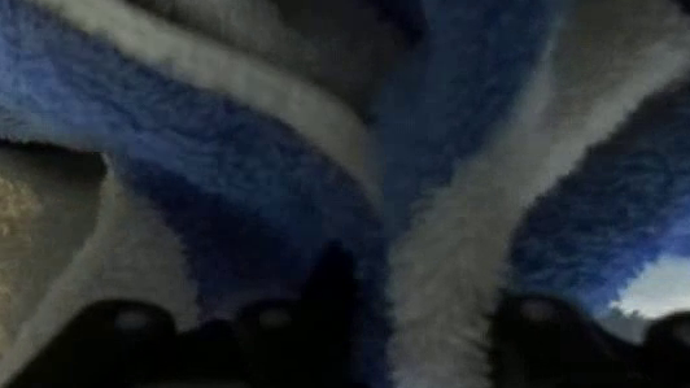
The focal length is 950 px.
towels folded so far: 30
Q1. What's the depth of the point at 538,384 in this frame?
A1. Approximately 0.120 meters.

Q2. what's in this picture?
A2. a dim close-up of fuzzy blue and pale grey striped fabric, with dark gripper parts along the bottom edge.

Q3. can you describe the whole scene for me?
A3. soft, fluffy fabric in blue and whitish grey fills most of the view, bunched up in folds. the dark parts of a gripper poke in along the bottom. the lighting is dim, with a brighter patch near the lower right and a tan-brown area at the left edge.

Q4. Does the towel at 218,66 lie beyond 0.1 meters of the camera?
A4. Yes.

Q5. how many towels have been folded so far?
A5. 30 towels

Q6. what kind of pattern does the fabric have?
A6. it has wide stripes of blue and whitish grey.

Q7. distance the point at 274,239 and the point at 223,60
A7. Approximately 0.031 meters.

